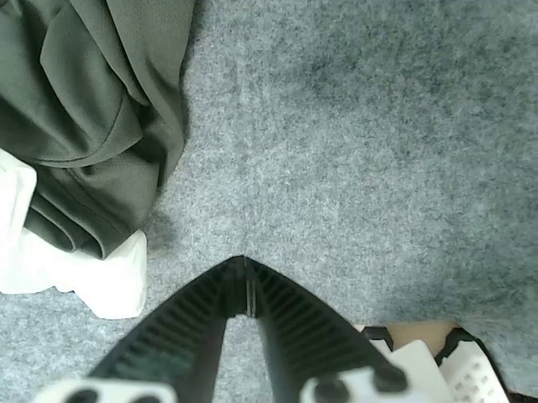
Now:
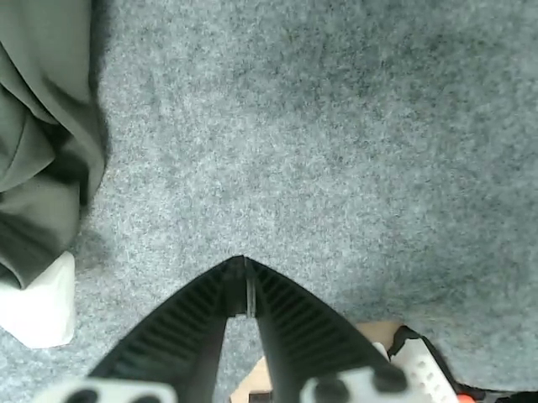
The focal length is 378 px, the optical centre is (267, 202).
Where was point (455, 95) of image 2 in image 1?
[524, 96]
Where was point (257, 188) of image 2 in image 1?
[324, 178]
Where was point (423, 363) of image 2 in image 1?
[478, 366]
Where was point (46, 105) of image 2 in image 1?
[143, 85]
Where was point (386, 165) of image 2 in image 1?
[452, 162]
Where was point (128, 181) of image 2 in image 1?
[201, 166]
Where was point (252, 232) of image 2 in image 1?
[316, 222]
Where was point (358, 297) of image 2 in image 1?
[415, 293]
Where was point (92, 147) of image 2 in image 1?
[176, 129]
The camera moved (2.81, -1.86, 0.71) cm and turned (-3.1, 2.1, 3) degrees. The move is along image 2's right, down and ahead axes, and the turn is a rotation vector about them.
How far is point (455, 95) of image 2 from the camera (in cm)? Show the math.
In image 1: (524, 96)
Lens distortion: small
With the camera's turn undone = (524, 96) rotated by (3.1, -2.1, -3) degrees = (502, 63)
Disparity in x = 502 − 455 = 47 px
Pixels from centre = 502 − 267 = 235 px
Depth = (focal length × move right − pixels from centre × move ahead) ÷ disparity = (378 × 2.81 − 235 × 0.71) ÷ 47 = (1062.18 − 166.85) ÷ 47 = 895.33 ÷ 47 = 19.0 cm
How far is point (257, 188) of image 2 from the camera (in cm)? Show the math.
In image 1: (324, 178)
Lens distortion: small
With the camera's turn undone = (324, 178) rotated by (3.1, -2.1, -3) degrees = (308, 155)
Disparity in x = 308 − 257 = 51 px
Pixels from centre = 308 − 267 = 41 px
Depth = (focal length × move right − pixels from centre × move ahead) ÷ disparity = (378 × 2.81 − 41 × 0.71) ÷ 51 = (1062.18 − 29.11) ÷ 51 = 1033.07 ÷ 51 = 20.3 cm
